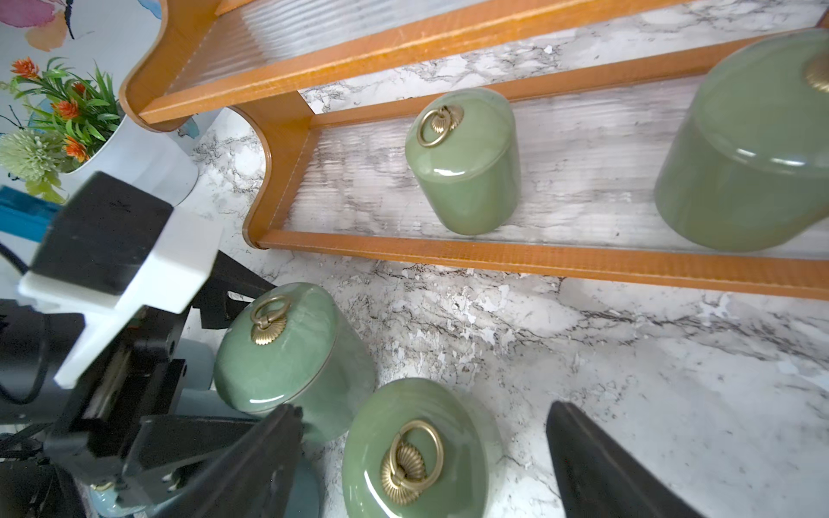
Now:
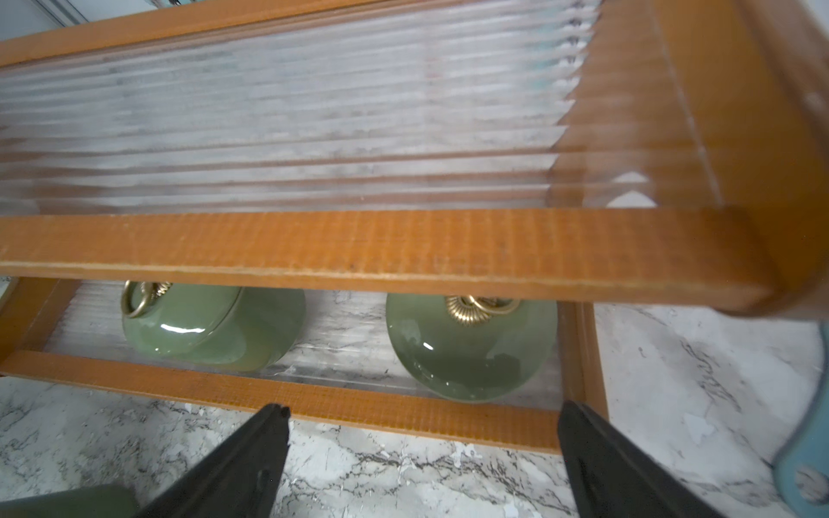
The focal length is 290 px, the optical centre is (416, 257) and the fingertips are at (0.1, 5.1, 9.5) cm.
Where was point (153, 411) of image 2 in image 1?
[375, 277]
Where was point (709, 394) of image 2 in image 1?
out of view
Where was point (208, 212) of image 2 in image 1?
out of view
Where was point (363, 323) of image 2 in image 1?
[571, 206]
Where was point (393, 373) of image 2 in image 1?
[613, 242]
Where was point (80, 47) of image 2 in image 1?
out of view
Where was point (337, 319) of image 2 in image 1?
[541, 204]
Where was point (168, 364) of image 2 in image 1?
[393, 233]
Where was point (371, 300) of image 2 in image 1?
[575, 187]
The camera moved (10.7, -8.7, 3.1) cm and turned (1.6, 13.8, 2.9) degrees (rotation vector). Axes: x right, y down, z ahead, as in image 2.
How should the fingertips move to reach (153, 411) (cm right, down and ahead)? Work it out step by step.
Match in image 1: (375, 277)
Lens distortion: small
Corrected for the turn = (375, 277) rotated by (-1.6, -13.8, -2.9) degrees = (301, 291)
Disparity in x = 301 - 153 = 148 px
Pixels from centre = 301 - 416 = -115 px
Depth = (focal length * move right - pixels from centre * move ahead) / disparity = (290 * 10.7 - (-115) * 3.1) / 148 = (3103 - (-356.5)) / 148 = 3459.5 / 148 = 23.4 cm
Right of the camera: about -21.3 cm
Down from the camera: about 11.7 cm
From the fingertips = (right, down, depth) - fingertips = (-21.3, 11.7, 23.4) - (0.1, 5.1, 9.5) = (-21.4, 6.6, 13.9) cm
Is that point where the fingertips would close? no
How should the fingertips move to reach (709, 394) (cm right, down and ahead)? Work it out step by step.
Match in image 1: out of view, so can't triangulate
Estimated depth: about 17.6 cm
Right of the camera: about 17.8 cm
Down from the camera: about 7.8 cm
From the fingertips = (right, down, depth) - fingertips = (17.8, 7.8, 17.6) - (0.1, 5.1, 9.5) = (17.7, 2.7, 8.1) cm
Is that point where the fingertips would close? no
